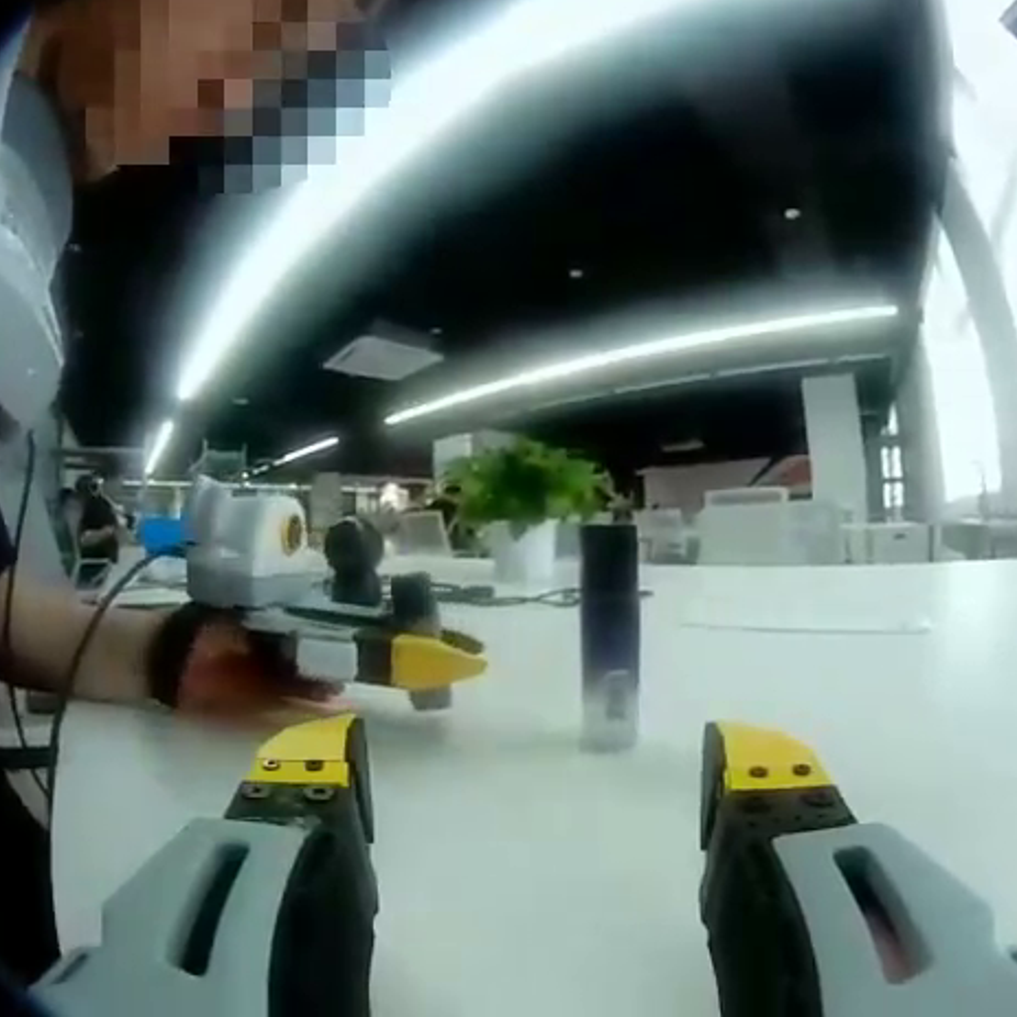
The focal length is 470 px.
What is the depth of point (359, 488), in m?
4.893
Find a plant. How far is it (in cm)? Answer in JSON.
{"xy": [523, 484], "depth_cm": 93.2}
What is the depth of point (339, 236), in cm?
233.1
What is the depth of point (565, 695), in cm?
31.3
